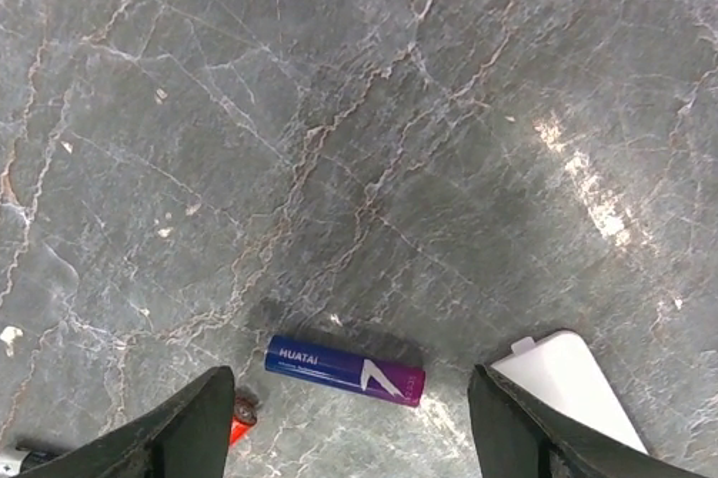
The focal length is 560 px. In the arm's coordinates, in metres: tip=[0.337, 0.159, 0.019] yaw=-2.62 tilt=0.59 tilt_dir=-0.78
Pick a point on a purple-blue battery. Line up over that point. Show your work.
Purple-blue battery: pixel (391, 381)
Going straight down, the gripper lands at: (350, 383)
Gap right in the image ≈ 0.011 m
Gap up in the image ≈ 0.001 m
Image right, in the arm's axes = (cos(yaw), sin(yaw)) = (cos(-2.62), sin(-2.62)) = (-0.867, -0.498)
Image up, in the arm's axes = (-sin(yaw), cos(yaw)) = (0.498, -0.867)
Move = gap right × image right + gap up × image up = 0.011 × (-0.867, -0.498) + 0.001 × (0.498, -0.867) = (-0.009, -0.006) m
New position = tip + move = (0.337, 0.159) + (-0.009, -0.006) = (0.328, 0.153) m
Length of the move = √((-0.009)² + (-0.006)²) = 0.011 m
Lined up already (within 0.02 m)? 0.011 < 0.02, so yes
